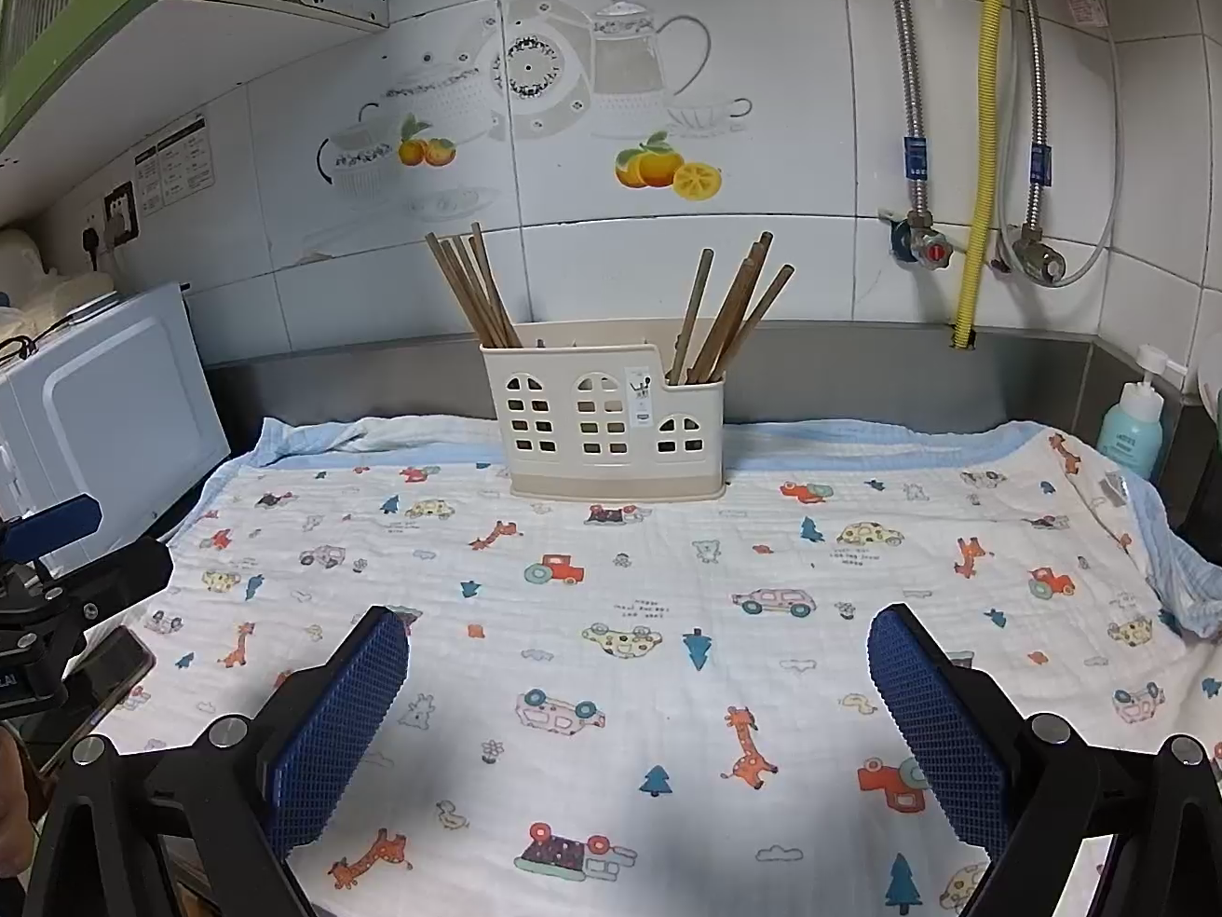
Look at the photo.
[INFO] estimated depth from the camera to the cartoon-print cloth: 34.3 cm
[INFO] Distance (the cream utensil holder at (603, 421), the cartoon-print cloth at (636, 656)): 19.4 cm
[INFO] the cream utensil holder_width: 18.9 cm
